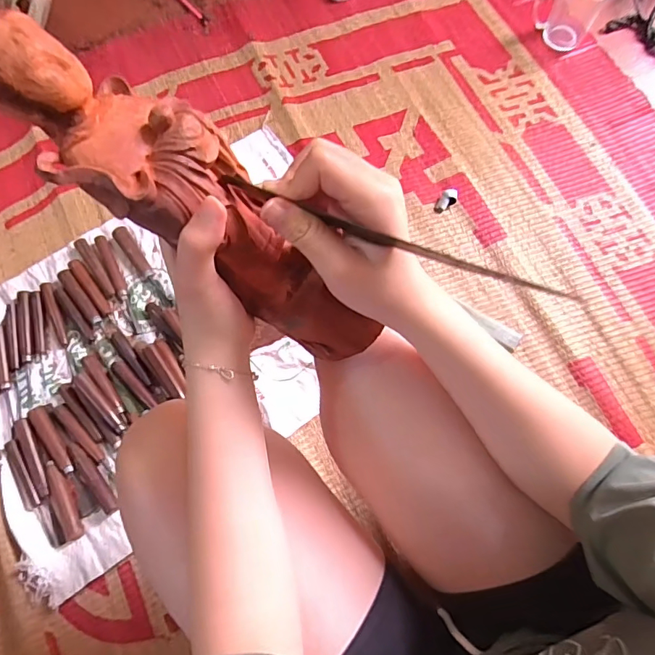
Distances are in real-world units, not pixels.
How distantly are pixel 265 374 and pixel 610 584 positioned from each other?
0.501m

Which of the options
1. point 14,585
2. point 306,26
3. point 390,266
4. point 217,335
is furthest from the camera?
point 306,26

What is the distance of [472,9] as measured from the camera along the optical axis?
875 mm

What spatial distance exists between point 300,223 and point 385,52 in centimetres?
78.9

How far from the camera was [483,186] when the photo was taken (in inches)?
31.23

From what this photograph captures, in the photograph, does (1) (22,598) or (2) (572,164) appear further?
(2) (572,164)

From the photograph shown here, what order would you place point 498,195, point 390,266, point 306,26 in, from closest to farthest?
point 390,266, point 498,195, point 306,26

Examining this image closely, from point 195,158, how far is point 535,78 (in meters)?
0.826

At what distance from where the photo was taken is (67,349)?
73.0 centimetres

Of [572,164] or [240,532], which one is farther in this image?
[572,164]

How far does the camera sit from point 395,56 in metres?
0.866

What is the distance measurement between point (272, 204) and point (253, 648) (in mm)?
264

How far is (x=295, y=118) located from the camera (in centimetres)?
83.4

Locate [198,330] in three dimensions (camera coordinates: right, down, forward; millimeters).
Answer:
(-78, 2, 282)

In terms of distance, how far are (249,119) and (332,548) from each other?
74.0 centimetres

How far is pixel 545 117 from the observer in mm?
812

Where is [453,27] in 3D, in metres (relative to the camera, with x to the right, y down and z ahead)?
(0.238, -0.566, 0.870)

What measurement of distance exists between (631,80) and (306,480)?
921 mm

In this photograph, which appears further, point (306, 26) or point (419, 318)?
point (306, 26)

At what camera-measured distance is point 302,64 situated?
86.9cm

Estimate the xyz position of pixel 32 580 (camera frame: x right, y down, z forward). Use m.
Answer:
(-0.398, 0.341, 0.624)

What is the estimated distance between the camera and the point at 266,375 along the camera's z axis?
708 mm

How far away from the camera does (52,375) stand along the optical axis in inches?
28.38
